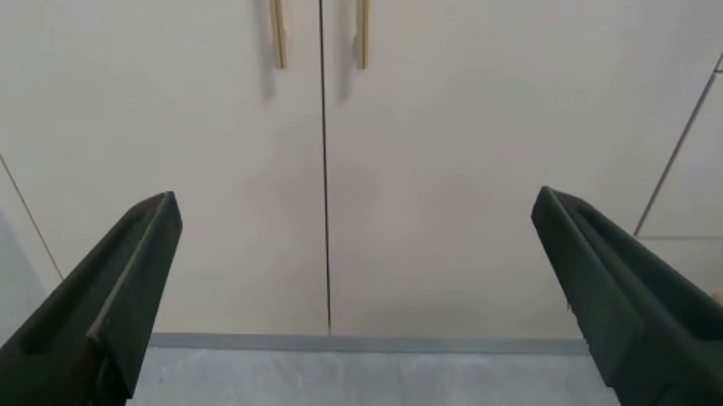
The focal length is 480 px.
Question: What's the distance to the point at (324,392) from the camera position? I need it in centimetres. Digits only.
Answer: 77.9

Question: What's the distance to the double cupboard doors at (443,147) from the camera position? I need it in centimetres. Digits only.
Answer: 55.4

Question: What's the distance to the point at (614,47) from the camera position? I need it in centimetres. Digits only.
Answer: 49.9

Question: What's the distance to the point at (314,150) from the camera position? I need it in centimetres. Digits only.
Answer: 54.4

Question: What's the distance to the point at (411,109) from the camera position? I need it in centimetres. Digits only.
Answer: 52.4

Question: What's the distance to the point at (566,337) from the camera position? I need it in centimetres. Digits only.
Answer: 75.4

